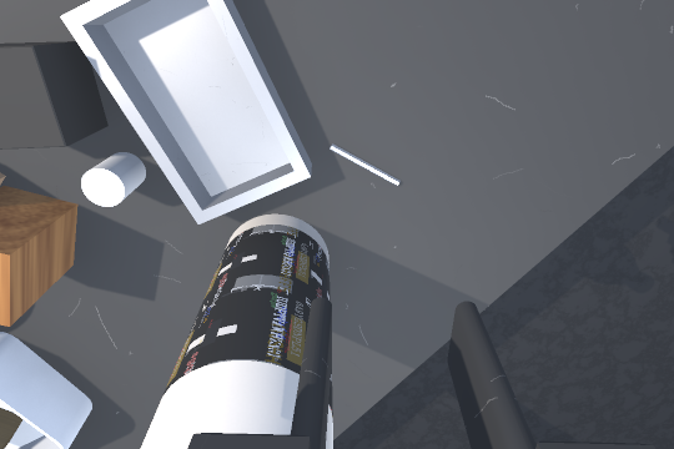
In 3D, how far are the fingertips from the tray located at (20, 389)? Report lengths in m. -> 0.308
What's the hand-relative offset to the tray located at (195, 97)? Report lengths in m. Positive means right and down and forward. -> (-0.095, -0.027, +0.160)
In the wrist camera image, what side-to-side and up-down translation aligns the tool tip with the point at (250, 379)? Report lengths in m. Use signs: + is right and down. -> (-0.044, +0.047)
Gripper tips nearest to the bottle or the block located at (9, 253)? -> bottle
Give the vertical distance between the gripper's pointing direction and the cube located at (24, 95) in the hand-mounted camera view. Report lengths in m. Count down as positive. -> -0.035
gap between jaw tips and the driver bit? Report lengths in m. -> 0.167
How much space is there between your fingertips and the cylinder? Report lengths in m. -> 0.187
